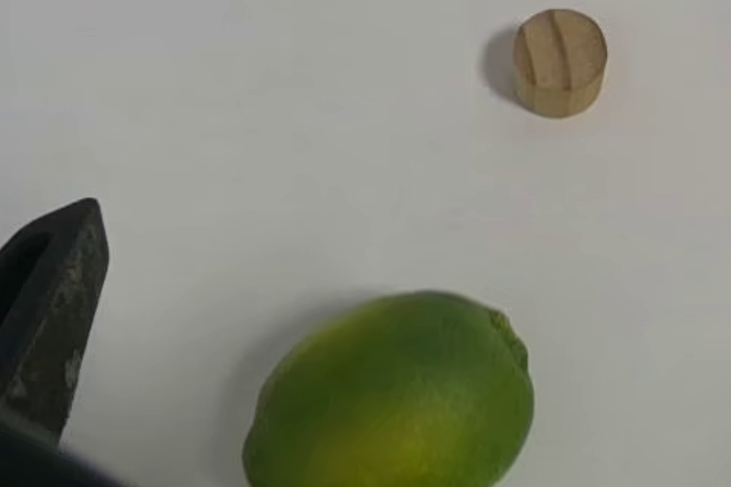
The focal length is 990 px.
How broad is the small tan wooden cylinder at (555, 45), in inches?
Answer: approx. 1.2 in
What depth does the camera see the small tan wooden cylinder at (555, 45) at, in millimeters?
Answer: approx. 331 mm
